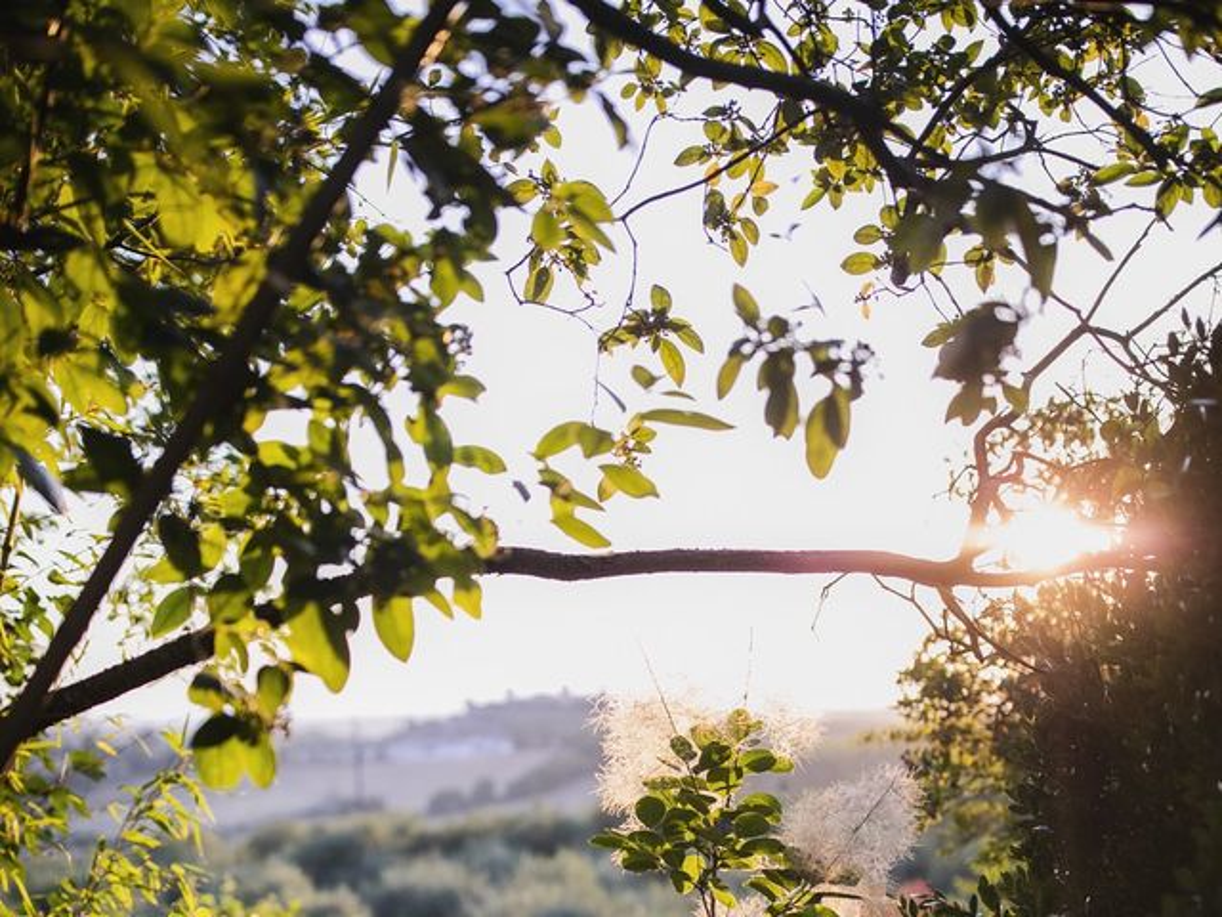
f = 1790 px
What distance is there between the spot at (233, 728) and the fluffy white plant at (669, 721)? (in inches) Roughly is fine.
28 in.
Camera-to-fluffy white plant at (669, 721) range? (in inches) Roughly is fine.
64 in.
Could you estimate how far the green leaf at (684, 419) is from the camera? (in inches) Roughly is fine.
40 in.
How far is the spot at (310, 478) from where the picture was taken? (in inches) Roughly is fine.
40 in.
